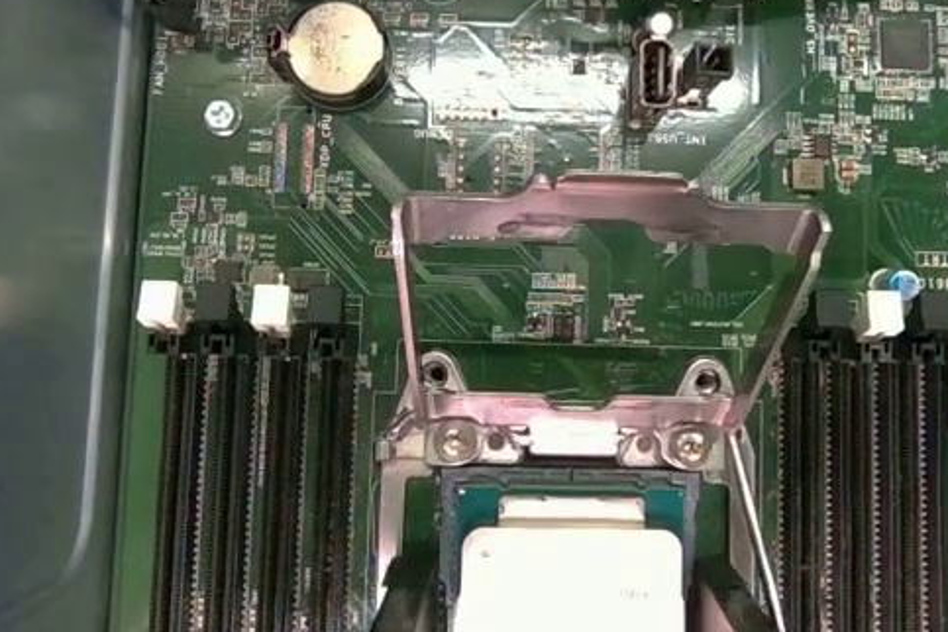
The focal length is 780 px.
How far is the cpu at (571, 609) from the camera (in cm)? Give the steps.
True size ≈ 4.4 cm
Opposite edges: (452, 609), (684, 609)
Size in the image = 684 − 452 = 232 px
Depth = focal length × true size / size in the image = 780 × 4.4 / 232 = 14.8 cm
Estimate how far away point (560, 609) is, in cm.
14.8
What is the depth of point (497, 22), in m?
0.17
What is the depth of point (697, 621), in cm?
14.4
